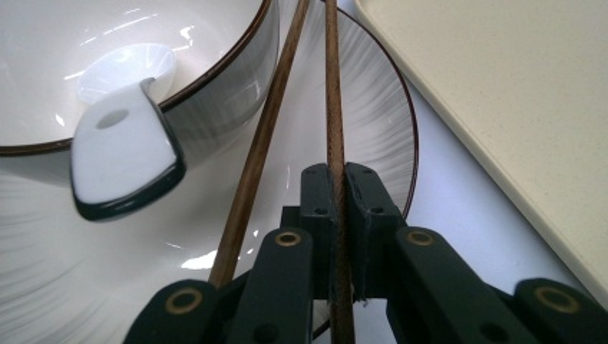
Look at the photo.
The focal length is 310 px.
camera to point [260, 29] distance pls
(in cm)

8.5 centimeters

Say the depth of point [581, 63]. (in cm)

16.3 centimeters

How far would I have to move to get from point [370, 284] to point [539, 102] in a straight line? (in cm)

14.0 centimeters

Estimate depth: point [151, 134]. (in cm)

5.4 centimeters

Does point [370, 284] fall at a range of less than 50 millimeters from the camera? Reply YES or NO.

NO

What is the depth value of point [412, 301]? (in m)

0.064 meters

